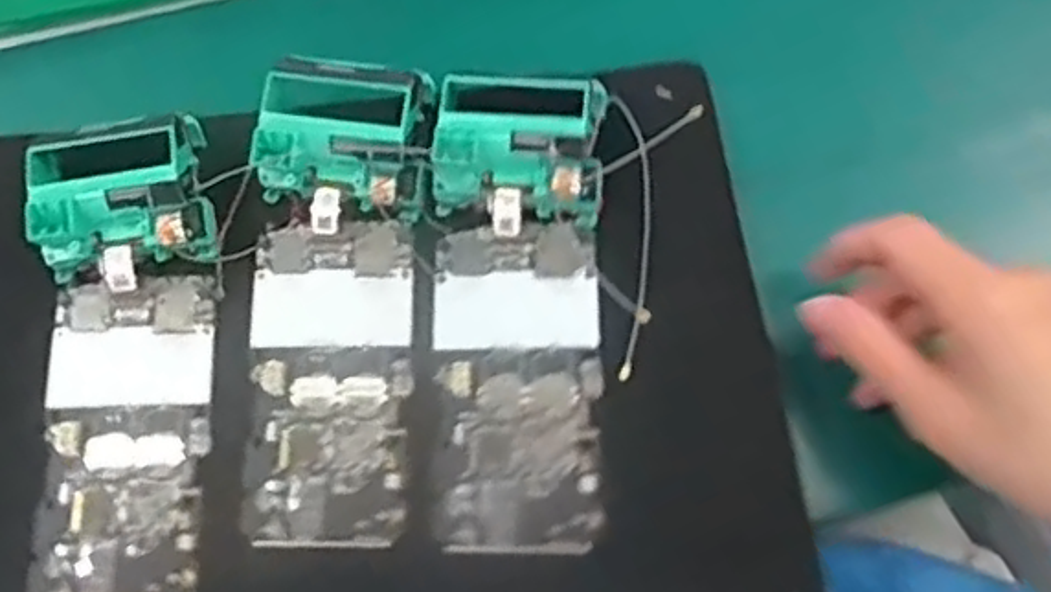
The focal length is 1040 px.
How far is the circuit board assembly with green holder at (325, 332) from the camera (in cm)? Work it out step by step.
Opposite edges: (347, 61), (313, 546)
Real size ≈ 20.1 cm
Size in pixels = √((347 - 313)² + (546 - 61)²) = 486 px
Depth = focal length · real size / size in pixels = 1040 · 20.1 / 486 = 43.0 cm
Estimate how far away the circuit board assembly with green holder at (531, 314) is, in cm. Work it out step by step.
Opposite edges: (521, 75), (515, 554)
Real size ≈ 19.5 cm
Size in pixels = √((521 - 515)² + (554 - 75)²) = 479 px
Depth = focal length · real size / size in pixels = 1040 · 19.5 / 479 = 42.3 cm
